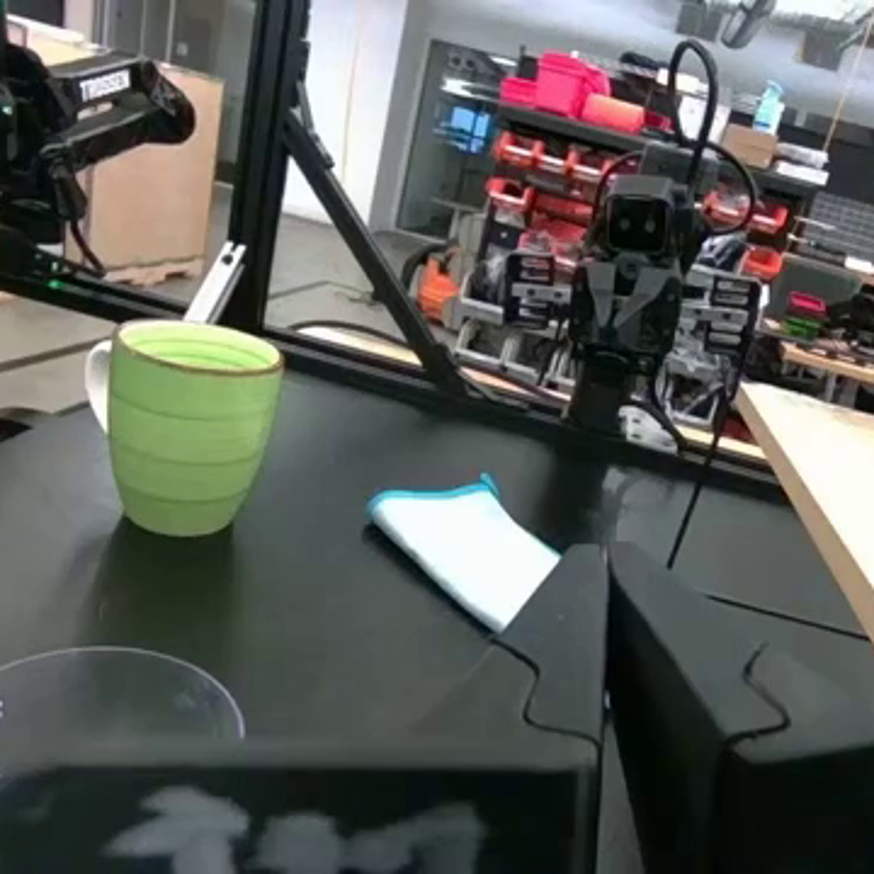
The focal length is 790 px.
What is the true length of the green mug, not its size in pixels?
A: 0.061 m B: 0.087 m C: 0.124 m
C
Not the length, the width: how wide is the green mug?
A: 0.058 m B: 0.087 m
B
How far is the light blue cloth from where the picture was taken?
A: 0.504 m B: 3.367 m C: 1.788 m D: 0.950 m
A
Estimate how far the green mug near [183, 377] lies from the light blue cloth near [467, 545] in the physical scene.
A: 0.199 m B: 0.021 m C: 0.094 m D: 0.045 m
A
